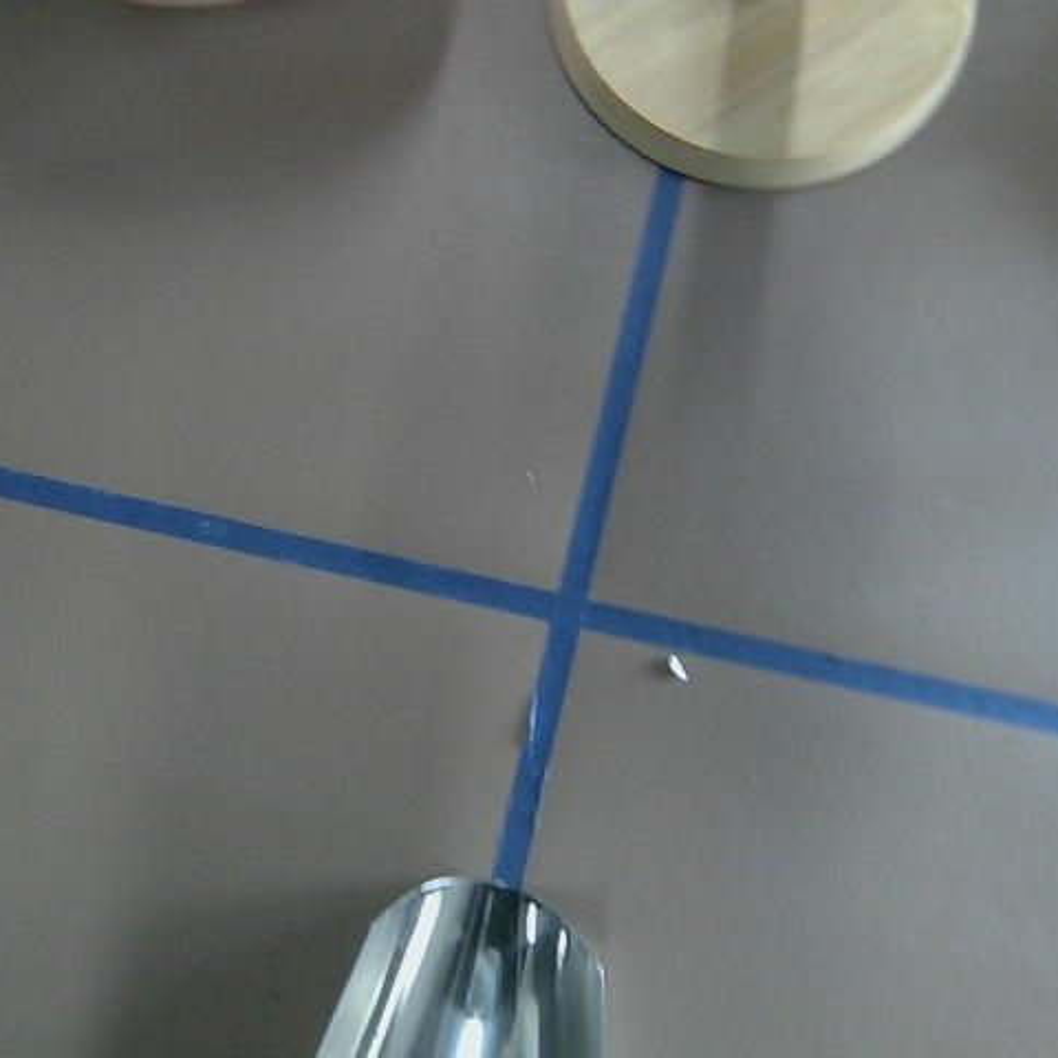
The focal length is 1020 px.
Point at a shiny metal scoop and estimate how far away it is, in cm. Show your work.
Location: (472, 970)
Edges: (355, 967), (600, 967)
Size in the image = 600 - 355 = 245 px
True size ~ 7.4 cm
Depth = focal length * true size / size in the image = 1020 * 7.4 / 245 = 30.8 cm
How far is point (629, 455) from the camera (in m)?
0.34
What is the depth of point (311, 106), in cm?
35.5
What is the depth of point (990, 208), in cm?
35.4
